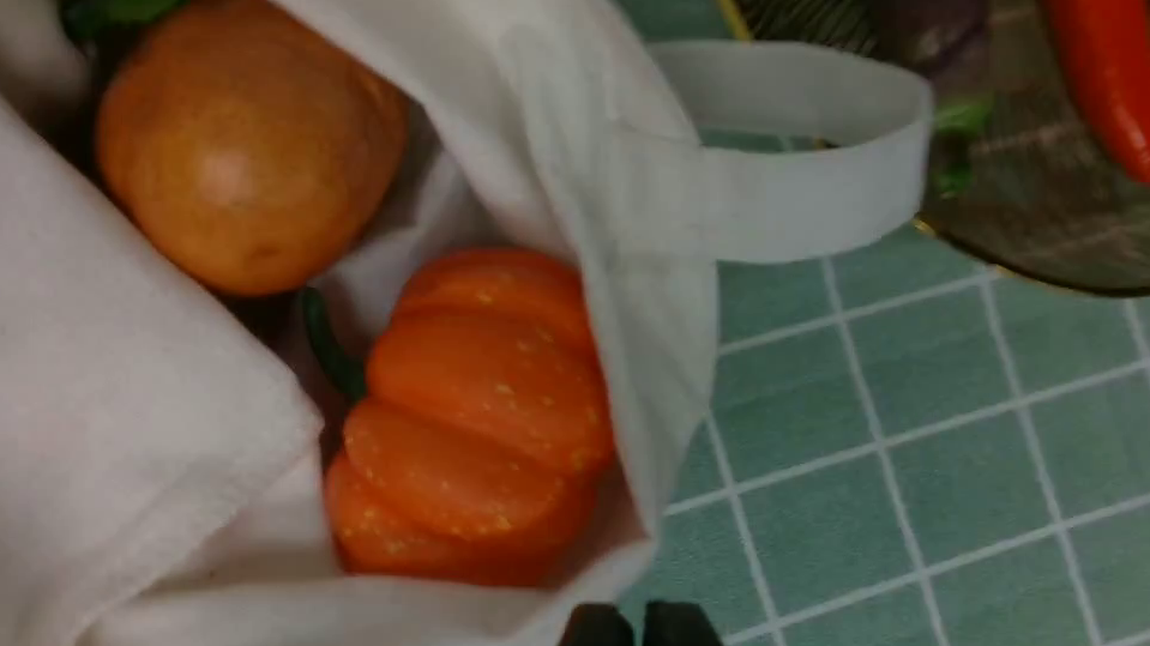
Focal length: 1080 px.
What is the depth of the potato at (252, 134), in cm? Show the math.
Real size ≈ 5.4 cm
Edge pixels: (165, 256), (322, 37)
Size in pixels = sqrt((322 - 165)^2 + (256 - 37)^2) = 269 px
Depth = focal length * real size / size in pixels = 1080 * 5.4 / 269 = 21.7 cm
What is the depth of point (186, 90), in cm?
20.8
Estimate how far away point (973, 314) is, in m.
0.339
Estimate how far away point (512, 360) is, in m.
0.213
